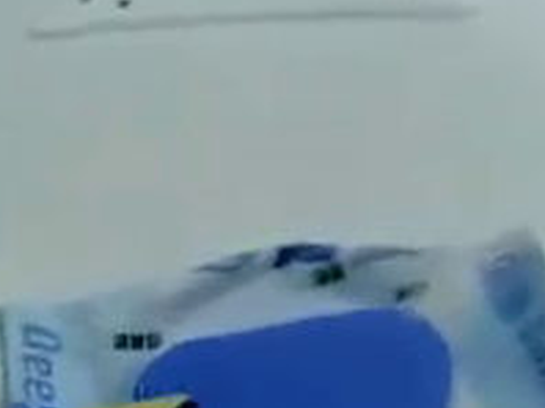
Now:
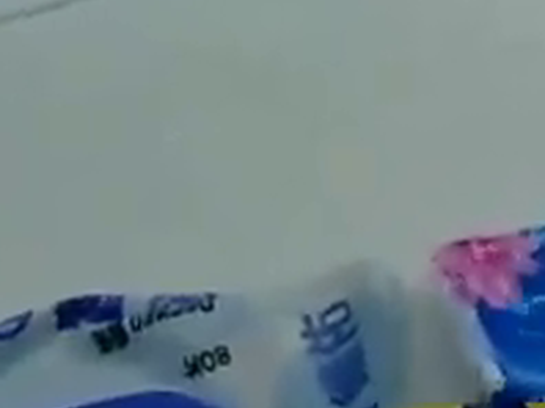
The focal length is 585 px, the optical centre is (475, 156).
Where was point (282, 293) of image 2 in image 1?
[467, 247]
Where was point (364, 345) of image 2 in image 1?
[529, 283]
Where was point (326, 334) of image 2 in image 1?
[496, 274]
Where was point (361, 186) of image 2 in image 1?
[503, 183]
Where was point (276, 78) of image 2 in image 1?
[426, 101]
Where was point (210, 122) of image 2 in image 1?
[379, 127]
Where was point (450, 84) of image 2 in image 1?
out of view
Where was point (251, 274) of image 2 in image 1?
[430, 237]
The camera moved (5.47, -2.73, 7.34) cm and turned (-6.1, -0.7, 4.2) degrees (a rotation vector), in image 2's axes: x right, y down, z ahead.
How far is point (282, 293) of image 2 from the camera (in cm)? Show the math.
Same point in image 1: (467, 247)
Lens distortion: too large to triangulate
Estimated depth ≈ 16.3 cm
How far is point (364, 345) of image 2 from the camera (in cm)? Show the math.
Same point in image 1: (529, 283)
Lens distortion: too large to triangulate
Estimated depth ≈ 14.4 cm
